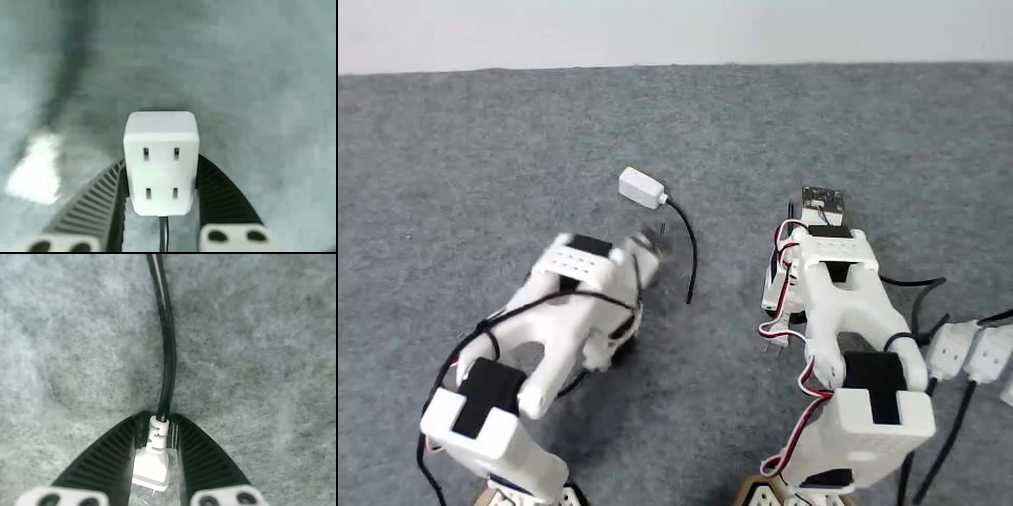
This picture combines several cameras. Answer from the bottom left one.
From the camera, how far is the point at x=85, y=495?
7 centimetres
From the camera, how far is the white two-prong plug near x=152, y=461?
12 centimetres
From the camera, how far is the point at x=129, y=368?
10 centimetres
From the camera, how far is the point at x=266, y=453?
12 centimetres
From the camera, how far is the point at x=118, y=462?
9 centimetres
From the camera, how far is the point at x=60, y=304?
9 centimetres
